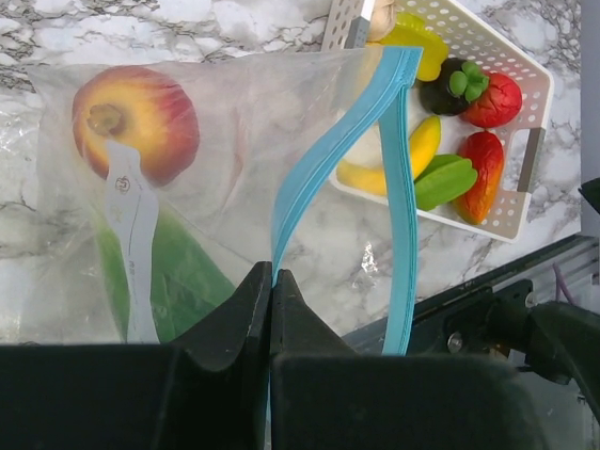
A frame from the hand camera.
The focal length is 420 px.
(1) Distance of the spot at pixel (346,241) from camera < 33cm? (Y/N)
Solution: N
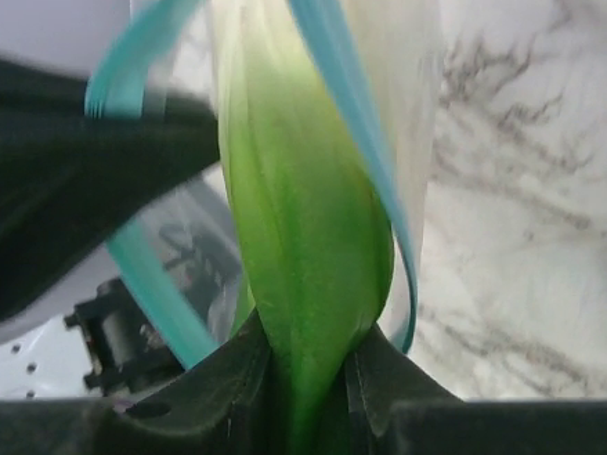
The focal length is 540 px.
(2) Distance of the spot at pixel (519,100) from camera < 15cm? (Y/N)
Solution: N
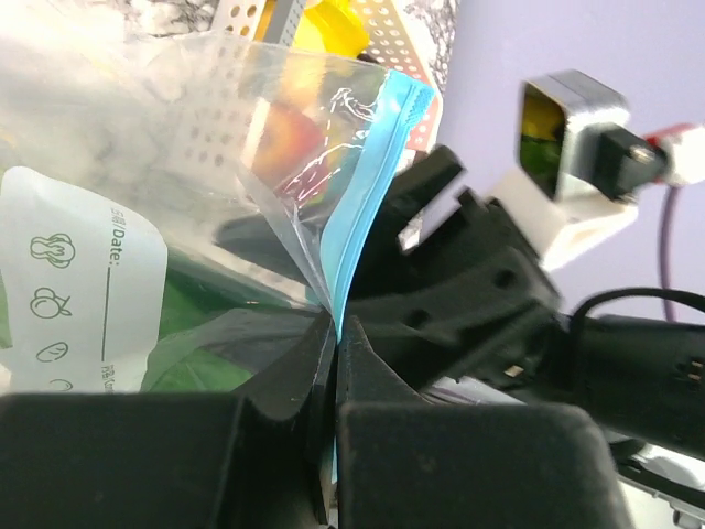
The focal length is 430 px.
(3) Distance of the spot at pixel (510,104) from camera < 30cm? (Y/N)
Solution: N
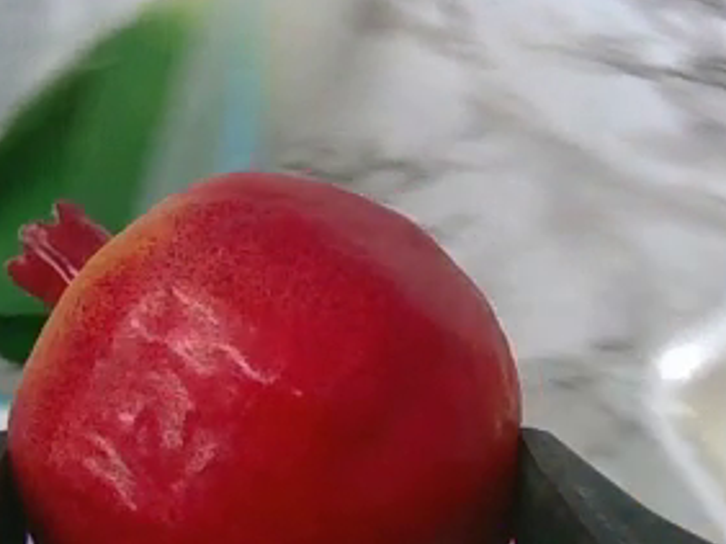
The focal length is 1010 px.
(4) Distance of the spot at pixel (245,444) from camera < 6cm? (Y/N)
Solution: N
